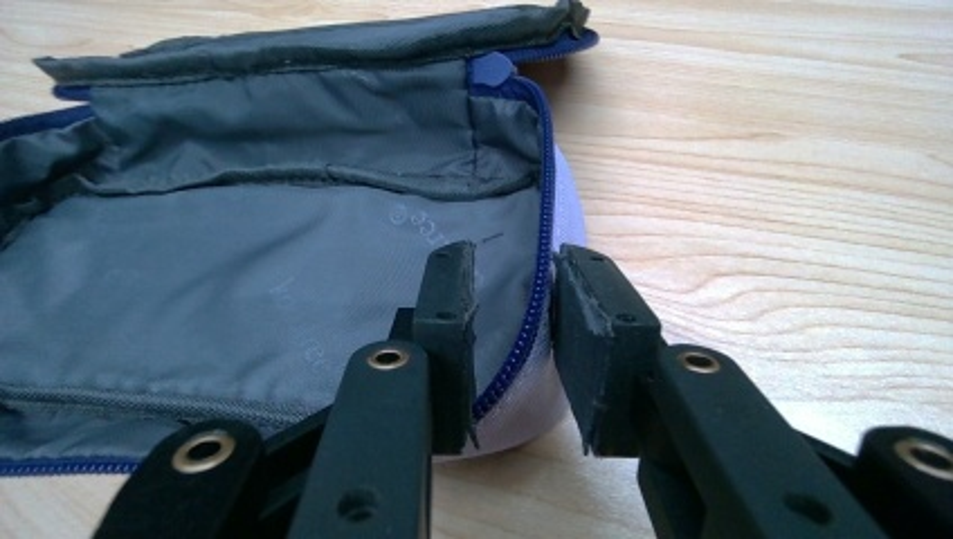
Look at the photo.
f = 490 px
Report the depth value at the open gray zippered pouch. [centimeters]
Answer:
17.9 cm
